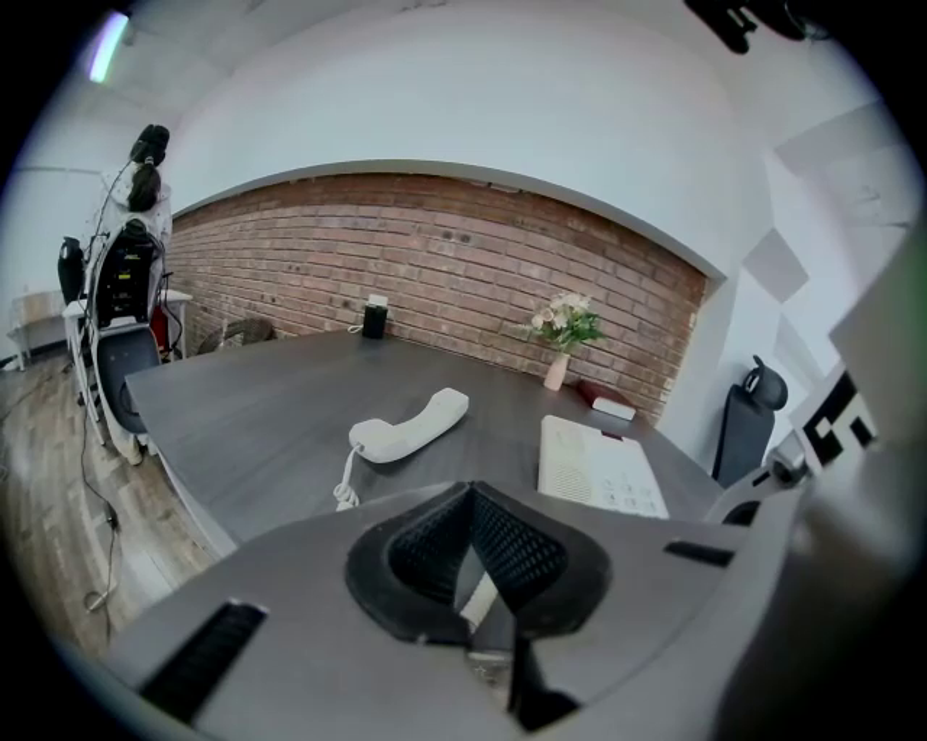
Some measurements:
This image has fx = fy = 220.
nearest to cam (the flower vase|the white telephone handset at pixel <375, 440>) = the white telephone handset
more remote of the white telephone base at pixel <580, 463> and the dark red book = the dark red book
